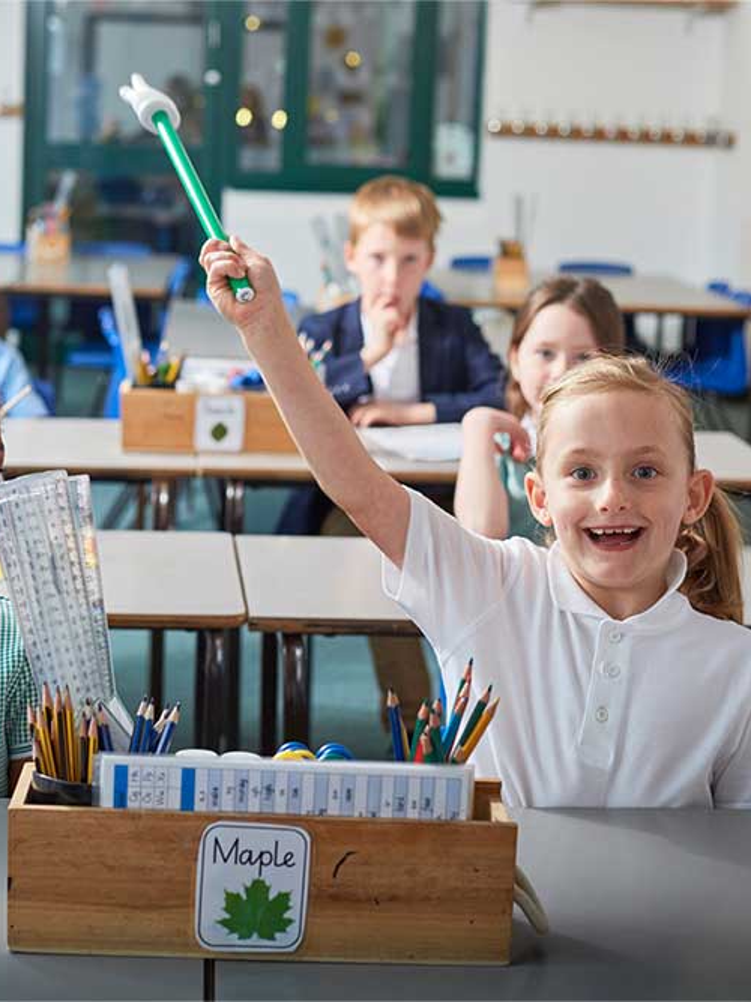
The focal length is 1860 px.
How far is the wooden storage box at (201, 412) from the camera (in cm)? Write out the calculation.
Opposite edges: (120, 420), (284, 426)
Actual size across the view ≈ 32.3 cm
Size in pixels = √((284 − 120)² + (426 − 420)²) = 164 px
Distance = focal length × actual size / size in pixels = 1860 × 32.3 / 164 = 366.3 cm
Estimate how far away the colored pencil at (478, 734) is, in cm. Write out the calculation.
Opposite edges: (498, 699), (457, 763)
Actual size across the view ≈ 5.4 cm
Size in pixels = √((498 − 457)² + (763 − 699)²) = 76 px
Distance = focal length × actual size / size in pixels = 1860 × 5.4 / 76 = 132.2 cm
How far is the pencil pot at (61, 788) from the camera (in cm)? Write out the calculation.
Opposite edges: (29, 785), (94, 801)
Actual size across the view ≈ 4.6 cm
Size in pixels = √((94 − 29)² + (801 − 785)²) = 67 px
Distance = focal length × actual size / size in pixels = 1860 × 4.6 / 67 = 127.7 cm
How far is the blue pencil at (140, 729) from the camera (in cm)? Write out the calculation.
Opposite edges: (147, 697), (139, 753)
Actual size across the view ≈ 4.1 cm
Size in pixels = √((147 − 139)² + (753 − 697)²) = 57 px
Distance = focal length × actual size / size in pixels = 1860 × 4.1 / 57 = 133.8 cm
